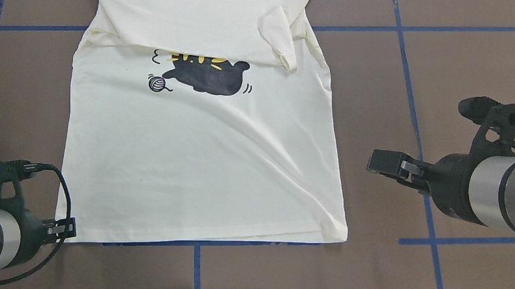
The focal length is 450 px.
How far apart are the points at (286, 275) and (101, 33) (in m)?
0.550
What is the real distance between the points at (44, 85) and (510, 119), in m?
0.736
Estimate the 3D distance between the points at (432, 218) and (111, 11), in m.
0.688
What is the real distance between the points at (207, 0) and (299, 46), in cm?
20.6
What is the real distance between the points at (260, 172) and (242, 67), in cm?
20.3
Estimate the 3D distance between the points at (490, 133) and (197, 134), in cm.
46.8
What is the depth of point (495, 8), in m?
0.928
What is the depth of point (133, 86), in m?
0.851
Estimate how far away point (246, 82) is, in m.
0.855
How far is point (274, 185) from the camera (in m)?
0.789
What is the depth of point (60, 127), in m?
0.825
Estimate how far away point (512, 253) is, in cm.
75.9
